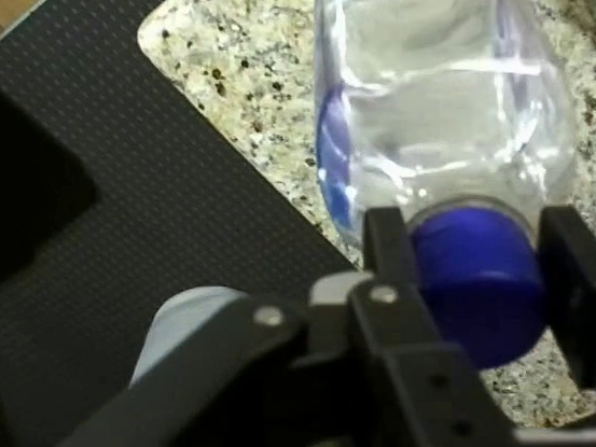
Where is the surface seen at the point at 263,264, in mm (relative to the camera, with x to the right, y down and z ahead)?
(-82, 97, 1906)

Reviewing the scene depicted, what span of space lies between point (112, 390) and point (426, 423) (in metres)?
2.244

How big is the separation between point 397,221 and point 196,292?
1832mm

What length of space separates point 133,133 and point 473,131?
1582 mm

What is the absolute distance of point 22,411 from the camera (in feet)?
7.616

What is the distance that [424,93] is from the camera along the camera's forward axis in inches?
7.32

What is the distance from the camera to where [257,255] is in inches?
74.54

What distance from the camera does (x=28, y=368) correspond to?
220.7 centimetres

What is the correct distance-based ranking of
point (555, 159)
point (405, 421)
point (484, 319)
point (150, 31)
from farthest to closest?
point (150, 31) → point (555, 159) → point (484, 319) → point (405, 421)

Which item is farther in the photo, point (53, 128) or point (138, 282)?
point (138, 282)

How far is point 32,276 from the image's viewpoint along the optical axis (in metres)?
1.987

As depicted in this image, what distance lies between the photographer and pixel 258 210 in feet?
5.946

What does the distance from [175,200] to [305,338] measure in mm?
1711

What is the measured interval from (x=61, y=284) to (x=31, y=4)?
2.403 feet

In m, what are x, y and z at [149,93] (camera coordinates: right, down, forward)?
(-0.307, -0.271, 1.639)

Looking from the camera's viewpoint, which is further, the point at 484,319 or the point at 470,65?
the point at 470,65

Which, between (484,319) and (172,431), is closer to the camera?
(172,431)

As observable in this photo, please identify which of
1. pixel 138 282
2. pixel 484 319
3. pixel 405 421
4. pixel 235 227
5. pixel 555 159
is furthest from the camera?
pixel 138 282

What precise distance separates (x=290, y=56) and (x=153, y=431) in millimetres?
419

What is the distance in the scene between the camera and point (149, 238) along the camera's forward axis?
188.2cm

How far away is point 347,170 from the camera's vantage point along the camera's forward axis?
7.32 inches

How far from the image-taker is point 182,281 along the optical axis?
1956 mm

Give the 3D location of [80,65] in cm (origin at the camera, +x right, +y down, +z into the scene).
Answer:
(-44.0, -32.2, 161.1)
